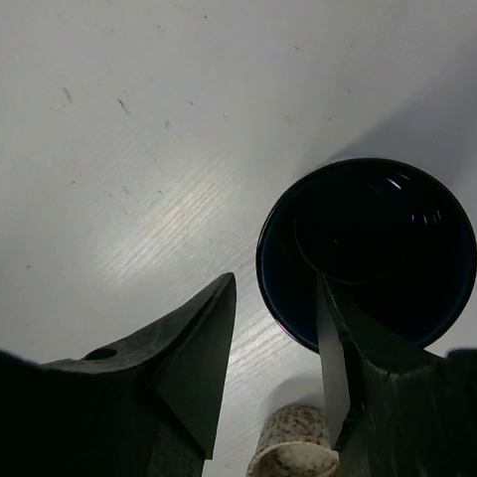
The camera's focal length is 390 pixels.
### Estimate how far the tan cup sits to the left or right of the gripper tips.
right: 1.1 centimeters

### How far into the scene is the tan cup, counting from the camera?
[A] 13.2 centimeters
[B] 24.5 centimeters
B

